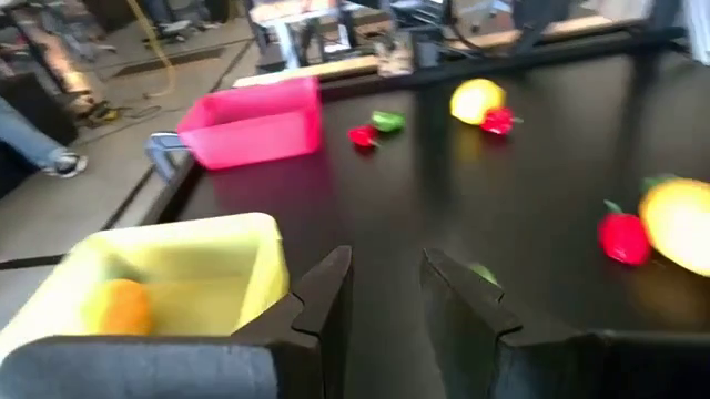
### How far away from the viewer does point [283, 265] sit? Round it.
0.32 m.

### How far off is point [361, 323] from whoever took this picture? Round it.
0.28 m.

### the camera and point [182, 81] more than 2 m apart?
Yes.

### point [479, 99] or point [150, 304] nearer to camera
Point [150, 304].

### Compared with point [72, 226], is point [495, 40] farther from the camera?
No.

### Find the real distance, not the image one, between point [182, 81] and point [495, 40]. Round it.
3.73 m.

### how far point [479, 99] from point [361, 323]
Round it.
0.33 m.

